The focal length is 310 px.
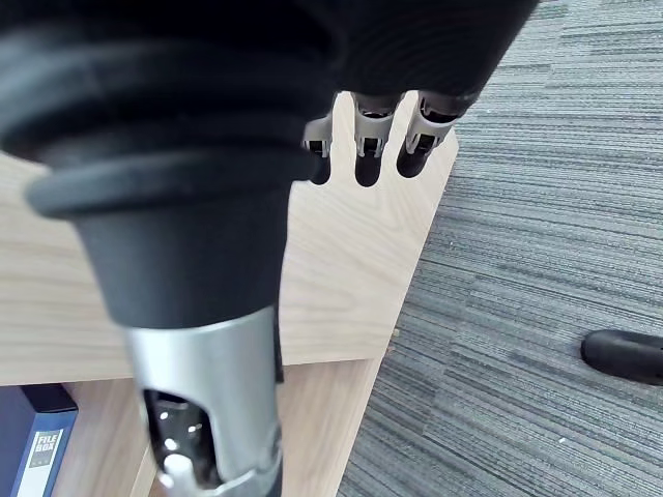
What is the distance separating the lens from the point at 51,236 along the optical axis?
15.3cm

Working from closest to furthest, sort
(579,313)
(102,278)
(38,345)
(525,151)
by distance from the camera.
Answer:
(102,278), (38,345), (579,313), (525,151)

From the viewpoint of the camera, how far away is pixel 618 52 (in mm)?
527

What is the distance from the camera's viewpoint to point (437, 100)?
0.115 m

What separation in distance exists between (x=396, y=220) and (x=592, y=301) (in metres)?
0.334

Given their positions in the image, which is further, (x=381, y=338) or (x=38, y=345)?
(x=381, y=338)

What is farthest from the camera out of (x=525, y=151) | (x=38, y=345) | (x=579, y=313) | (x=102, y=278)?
(x=525, y=151)

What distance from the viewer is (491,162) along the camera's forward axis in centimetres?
60.8

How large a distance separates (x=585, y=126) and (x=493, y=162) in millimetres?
150

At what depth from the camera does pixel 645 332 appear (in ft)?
1.445

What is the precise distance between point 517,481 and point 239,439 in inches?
24.42

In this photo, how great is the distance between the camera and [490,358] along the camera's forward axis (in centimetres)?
53.9

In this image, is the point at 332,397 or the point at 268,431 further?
the point at 332,397

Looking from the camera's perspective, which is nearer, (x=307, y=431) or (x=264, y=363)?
(x=264, y=363)

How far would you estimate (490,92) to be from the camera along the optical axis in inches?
25.14

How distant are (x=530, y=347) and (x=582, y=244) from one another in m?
0.188

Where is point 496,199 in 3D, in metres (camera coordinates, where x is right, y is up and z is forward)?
(0.330, 0.117, 0.590)

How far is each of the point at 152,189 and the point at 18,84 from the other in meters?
0.023

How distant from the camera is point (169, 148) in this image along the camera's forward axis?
40 millimetres

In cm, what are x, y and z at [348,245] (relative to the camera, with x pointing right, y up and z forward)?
(3.1, 1.8, 38.5)

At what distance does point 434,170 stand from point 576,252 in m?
0.267

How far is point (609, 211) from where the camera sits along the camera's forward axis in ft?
1.622

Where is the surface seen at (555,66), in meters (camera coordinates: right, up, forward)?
(0.442, 0.369, 0.580)
